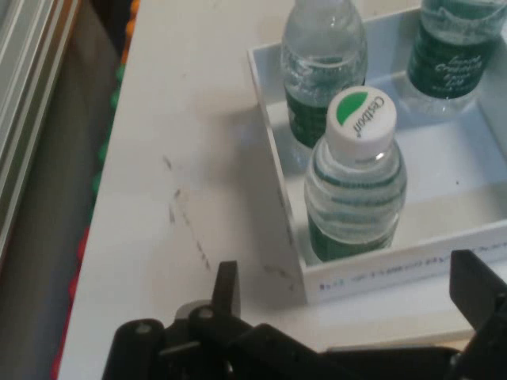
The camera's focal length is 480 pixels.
Input: Out of the bottle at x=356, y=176 and the white cap at x=361, y=112, which is larger in reality?
Output: the bottle
Input: Should the bottle be moved right or left so that it lands in the horizontal middle of the photo?
Output: left
Input: To reach the white cap at x=361, y=112 in this image, which way should the bottle go vertically?
Output: up
Input: In this wrist photo, which way must the white cap at x=361, y=112 be shifted sideways to sit at the horizontal centre?
Output: left
